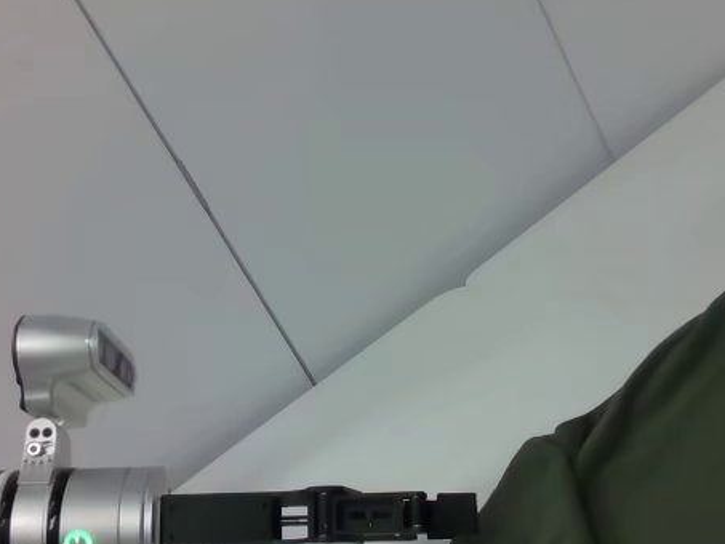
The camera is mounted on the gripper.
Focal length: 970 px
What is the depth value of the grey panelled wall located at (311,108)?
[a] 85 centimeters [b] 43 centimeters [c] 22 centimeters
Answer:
[a]
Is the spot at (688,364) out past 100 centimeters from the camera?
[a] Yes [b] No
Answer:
[b]
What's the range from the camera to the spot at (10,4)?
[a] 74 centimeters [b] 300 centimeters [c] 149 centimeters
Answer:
[a]
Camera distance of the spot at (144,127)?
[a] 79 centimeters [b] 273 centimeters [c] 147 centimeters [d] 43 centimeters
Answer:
[a]
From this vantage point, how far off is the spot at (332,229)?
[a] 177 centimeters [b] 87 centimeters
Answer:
[b]
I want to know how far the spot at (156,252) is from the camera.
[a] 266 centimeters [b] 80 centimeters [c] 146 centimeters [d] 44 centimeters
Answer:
[b]
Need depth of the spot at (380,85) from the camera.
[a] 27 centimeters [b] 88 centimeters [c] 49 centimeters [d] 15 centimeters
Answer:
[b]
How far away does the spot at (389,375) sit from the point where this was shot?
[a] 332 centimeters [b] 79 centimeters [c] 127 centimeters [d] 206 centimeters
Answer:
[b]
